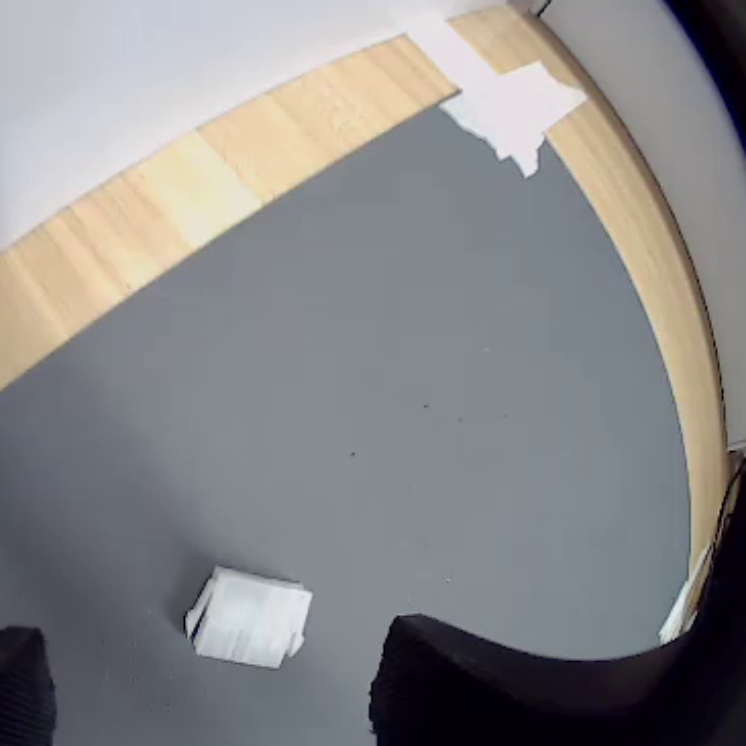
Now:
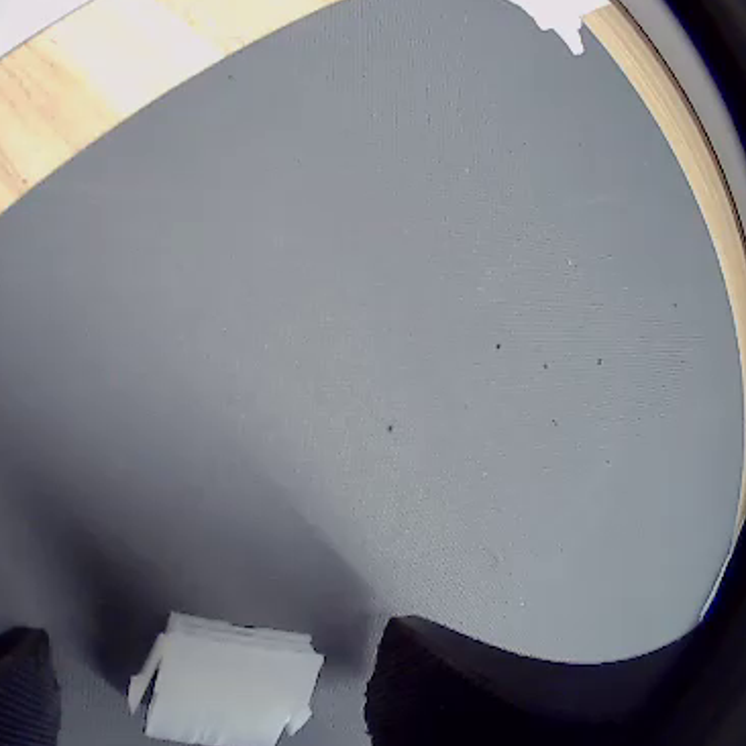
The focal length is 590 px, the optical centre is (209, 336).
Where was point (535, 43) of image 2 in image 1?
[495, 172]
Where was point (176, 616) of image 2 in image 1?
[219, 569]
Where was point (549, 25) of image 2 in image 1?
[508, 153]
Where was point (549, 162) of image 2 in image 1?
[481, 278]
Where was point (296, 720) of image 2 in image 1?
[294, 645]
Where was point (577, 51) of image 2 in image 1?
[530, 173]
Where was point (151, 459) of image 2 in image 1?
[209, 469]
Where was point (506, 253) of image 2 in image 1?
[437, 347]
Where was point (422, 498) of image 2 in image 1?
[372, 500]
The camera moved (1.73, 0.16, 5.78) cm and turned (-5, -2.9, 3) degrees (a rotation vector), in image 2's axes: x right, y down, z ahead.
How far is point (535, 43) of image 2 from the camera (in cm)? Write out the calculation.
Same point in image 1: (495, 172)
Lens distortion: too large to triangulate
Depth: about 10.2 cm
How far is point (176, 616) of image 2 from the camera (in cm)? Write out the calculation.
Same point in image 1: (219, 569)
Lens distortion: too large to triangulate
Depth: about 8.1 cm
